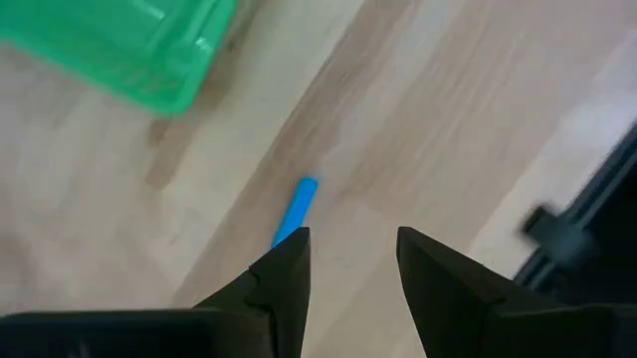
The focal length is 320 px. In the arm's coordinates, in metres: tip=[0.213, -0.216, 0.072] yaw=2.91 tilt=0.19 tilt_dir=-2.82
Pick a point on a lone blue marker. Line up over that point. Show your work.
Lone blue marker: pixel (295, 209)
Where the gripper would land: (318, 184)
Error right in the image ≈ -0.013 m
Error up in the image ≈ -0.013 m
Image right, in the arm's axes = (cos(yaw), sin(yaw)) = (cos(2.91), sin(2.91)) = (-0.973, 0.230)
Image up, in the arm's axes = (-sin(yaw), cos(yaw)) = (-0.230, -0.973)
Move = error right × image right + error up × image up = -0.013 × (-0.973, 0.230) + (-0.013) × (-0.230, -0.973) = (0.016, 0.010) m
New position = tip + move = (0.213, -0.216) + (0.016, 0.010) = (0.229, -0.206) m
Distance to move = √(0.016² + 0.010²) = 0.019 m
Lined up before moving (within 0.02 m)? 0.019 < 0.02, so yes
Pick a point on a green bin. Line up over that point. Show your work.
Green bin: pixel (129, 50)
Where the gripper would land: (318, 184)
Error right in the image ≈ -0.092 m
Error up in the image ≈ 0.071 m
Image right, in the arm's axes = (cos(yaw), sin(yaw)) = (cos(2.91), sin(2.91)) = (-0.973, 0.230)
Image up, in the arm's axes = (-sin(yaw), cos(yaw)) = (-0.230, -0.973)
Move = error right × image right + error up × image up = -0.092 × (-0.973, 0.230) + 0.071 × (-0.230, -0.973) = (0.073, -0.090) m
New position = tip + move = (0.213, -0.216) + (0.073, -0.090) = (0.286, -0.306) m
Distance to move = √(0.073² + (-0.090)²) = 0.116 m
Lined up before moving (within 0.02 m)? 0.116 ≥ 0.02, so no
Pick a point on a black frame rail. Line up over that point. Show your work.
Black frame rail: pixel (576, 229)
Where the gripper would land: (318, 184)
Error right in the image ≈ 0.175 m
Error up in the image ≈ -0.039 m
Image right, in the arm's axes = (cos(yaw), sin(yaw)) = (cos(2.91), sin(2.91)) = (-0.973, 0.230)
Image up, in the arm's axes = (-sin(yaw), cos(yaw)) = (-0.230, -0.973)
Move = error right × image right + error up × image up = 0.175 × (-0.973, 0.230) + (-0.039) × (-0.230, -0.973) = (-0.161, 0.078) m
New position = tip + move = (0.213, -0.216) + (-0.161, 0.078) = (0.052, -0.138) m
Distance to move = √((-0.161)² + 0.078²) = 0.179 m
Lined up before moving (within 0.02 m)? 0.179 ≥ 0.02, so no
